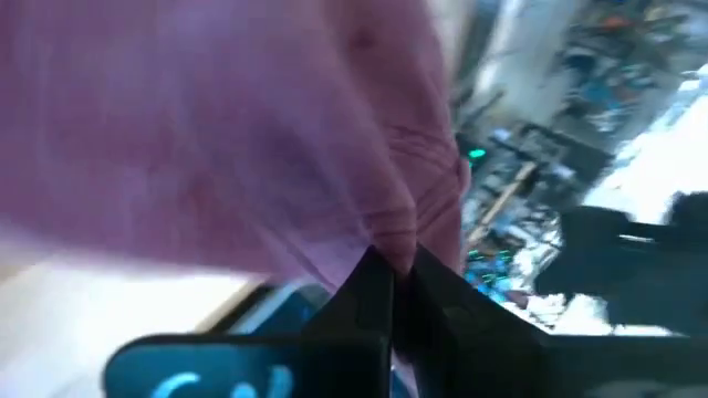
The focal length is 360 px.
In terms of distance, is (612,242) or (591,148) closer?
(612,242)

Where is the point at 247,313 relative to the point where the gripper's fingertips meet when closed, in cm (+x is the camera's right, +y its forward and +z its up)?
(-14.6, 35.6, -12.9)

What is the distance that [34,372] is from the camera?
270mm

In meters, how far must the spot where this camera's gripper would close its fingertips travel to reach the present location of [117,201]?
0.17

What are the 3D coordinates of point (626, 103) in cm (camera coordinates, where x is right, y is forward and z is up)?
(318.1, 415.6, 111.3)

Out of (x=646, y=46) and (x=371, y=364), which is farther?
(x=646, y=46)

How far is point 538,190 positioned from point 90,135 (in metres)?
4.30

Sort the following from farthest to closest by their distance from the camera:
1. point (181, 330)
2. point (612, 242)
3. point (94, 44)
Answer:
1. point (181, 330)
2. point (612, 242)
3. point (94, 44)

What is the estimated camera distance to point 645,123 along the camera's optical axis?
13.433 feet

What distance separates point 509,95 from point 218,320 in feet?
16.07

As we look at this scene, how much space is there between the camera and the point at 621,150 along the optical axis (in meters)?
4.22

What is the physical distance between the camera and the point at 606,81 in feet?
13.85

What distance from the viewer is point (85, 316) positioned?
27.7 centimetres

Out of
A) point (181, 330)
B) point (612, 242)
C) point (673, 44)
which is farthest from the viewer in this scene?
point (673, 44)

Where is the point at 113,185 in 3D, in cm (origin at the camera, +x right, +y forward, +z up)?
(-13.0, 19.5, 0.8)

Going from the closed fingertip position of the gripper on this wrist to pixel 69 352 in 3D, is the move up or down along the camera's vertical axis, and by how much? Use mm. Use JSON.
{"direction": "down", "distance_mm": 103}

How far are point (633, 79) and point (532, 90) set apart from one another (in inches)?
40.94

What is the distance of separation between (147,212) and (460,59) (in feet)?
1.72

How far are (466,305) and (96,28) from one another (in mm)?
200

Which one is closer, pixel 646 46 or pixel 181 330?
pixel 181 330

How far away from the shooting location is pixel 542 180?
3.99 meters

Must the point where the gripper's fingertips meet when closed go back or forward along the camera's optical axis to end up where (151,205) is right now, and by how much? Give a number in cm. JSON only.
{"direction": "forward", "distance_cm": 9.1}

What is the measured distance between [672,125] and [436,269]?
530.9 centimetres

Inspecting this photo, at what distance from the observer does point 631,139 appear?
4.17 meters

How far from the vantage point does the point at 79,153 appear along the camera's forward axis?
185 mm

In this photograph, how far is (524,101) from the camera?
4576 millimetres

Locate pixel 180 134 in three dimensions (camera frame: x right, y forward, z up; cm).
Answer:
(-8.8, 18.4, 3.3)
